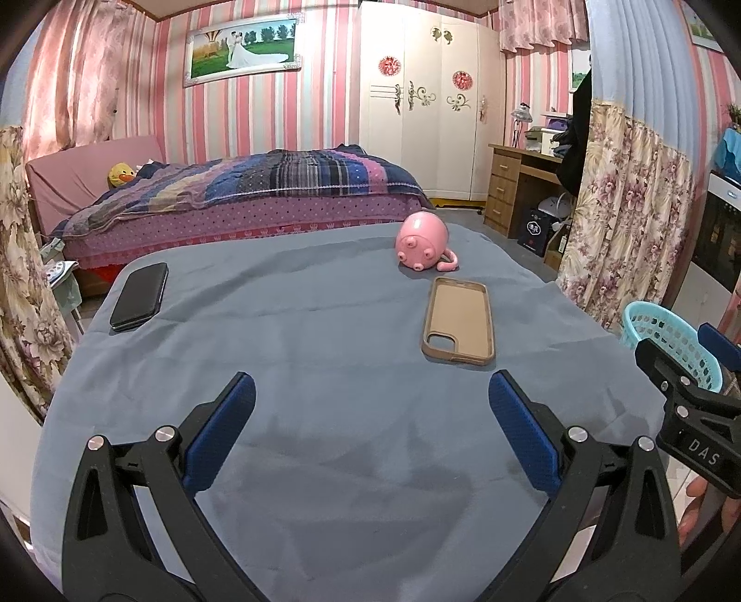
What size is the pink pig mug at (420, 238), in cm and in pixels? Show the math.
True span ≈ 8.8 cm
Endpoints: (413, 214), (430, 268)
Apparent span = √((430 − 413)² + (268 − 214)²) = 57 px
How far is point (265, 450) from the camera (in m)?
0.178
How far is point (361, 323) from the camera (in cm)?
31.4
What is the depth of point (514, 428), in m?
0.084
